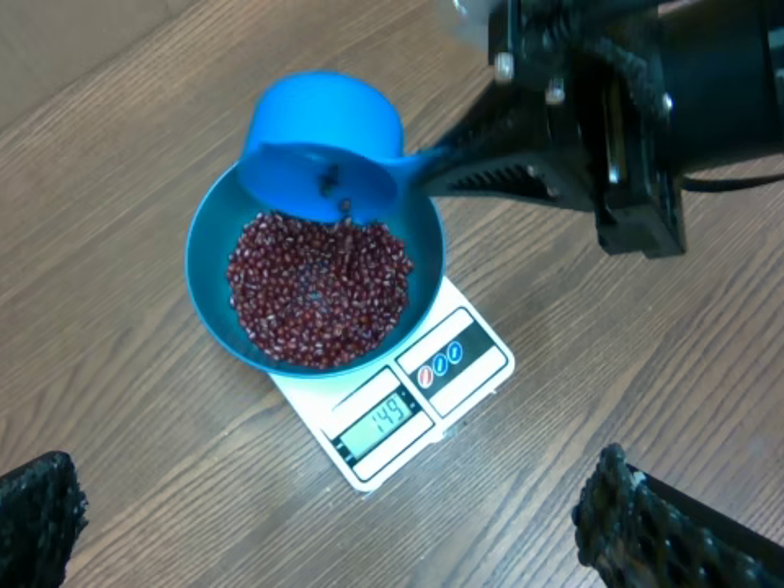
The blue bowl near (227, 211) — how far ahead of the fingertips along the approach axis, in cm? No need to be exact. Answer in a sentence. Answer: In the gripper's forward direction, the gap from the tips to the blue bowl near (227, 211) measures 29 cm.
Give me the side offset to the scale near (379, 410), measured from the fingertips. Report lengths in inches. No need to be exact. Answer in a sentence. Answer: Measured sideways from the fingers, the position of the scale near (379, 410) is 1 in to the right.
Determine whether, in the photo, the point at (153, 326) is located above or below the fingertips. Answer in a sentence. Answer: The point at (153, 326) appears above the fingertips in the photo.
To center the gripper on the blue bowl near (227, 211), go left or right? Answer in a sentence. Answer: Relative to the end effector, the blue bowl near (227, 211) falls on the left.
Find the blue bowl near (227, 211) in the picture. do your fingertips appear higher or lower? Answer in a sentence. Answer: The fingertips are lower in the picture.
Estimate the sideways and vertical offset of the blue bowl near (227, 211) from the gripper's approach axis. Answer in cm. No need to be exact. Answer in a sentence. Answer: Aligning the claw with the blue bowl near (227, 211) in the gripper frame takes 8 cm to the left and 4 cm down.
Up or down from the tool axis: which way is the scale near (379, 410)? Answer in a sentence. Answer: To aim directly at the scale near (379, 410), the end effector must shift, in its own frame, down.
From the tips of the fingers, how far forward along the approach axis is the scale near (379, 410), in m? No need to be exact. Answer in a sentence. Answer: The forward distance from the fingertips along the approach axis to the scale near (379, 410) is 0.24 m.
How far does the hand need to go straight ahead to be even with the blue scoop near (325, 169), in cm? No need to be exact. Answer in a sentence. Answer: Measured along the approach axis, the fingertips are short of the blue scoop near (325, 169) by 21 cm.
